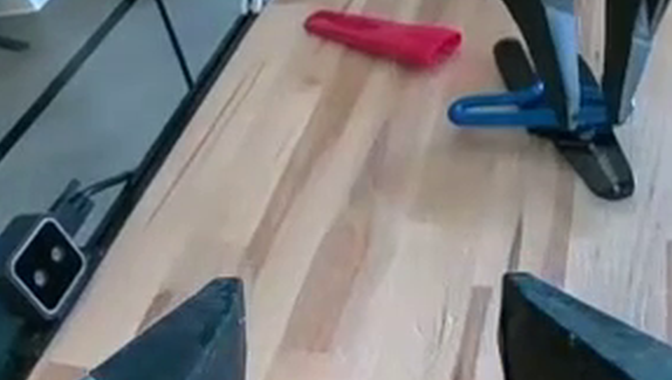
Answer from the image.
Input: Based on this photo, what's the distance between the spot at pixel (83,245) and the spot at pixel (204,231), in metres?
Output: Straight-line distance, the spot at pixel (83,245) to the spot at pixel (204,231): 0.075 m.
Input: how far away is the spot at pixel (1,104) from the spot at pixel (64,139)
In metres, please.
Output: distance from the spot at pixel (64,139) to the spot at pixel (1,104) is roughly 0.414 m
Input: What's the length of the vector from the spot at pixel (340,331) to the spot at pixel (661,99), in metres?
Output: The actual distance between the spot at pixel (340,331) and the spot at pixel (661,99) is close to 0.228 m.
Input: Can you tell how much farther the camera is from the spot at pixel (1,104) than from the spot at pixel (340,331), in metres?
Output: Relative to the camera, the spot at pixel (1,104) is deeper than the spot at pixel (340,331) by 1.968 m.
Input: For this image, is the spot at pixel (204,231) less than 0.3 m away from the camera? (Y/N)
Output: N
